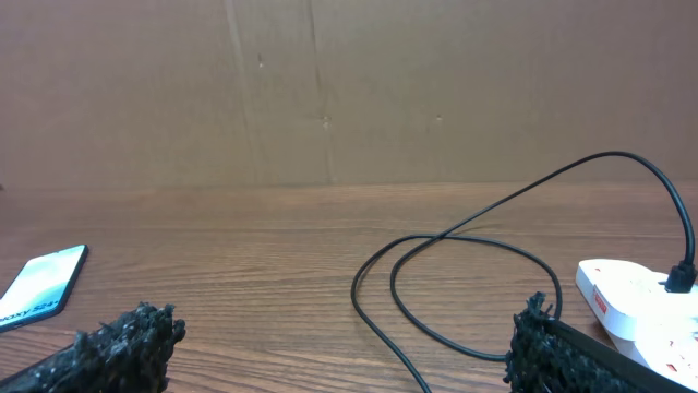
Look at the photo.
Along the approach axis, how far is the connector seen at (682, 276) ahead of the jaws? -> 13.8 cm.
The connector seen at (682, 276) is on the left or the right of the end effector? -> Right.
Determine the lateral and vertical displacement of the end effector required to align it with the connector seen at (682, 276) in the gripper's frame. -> 24.5 cm to the right / 9.0 cm down.
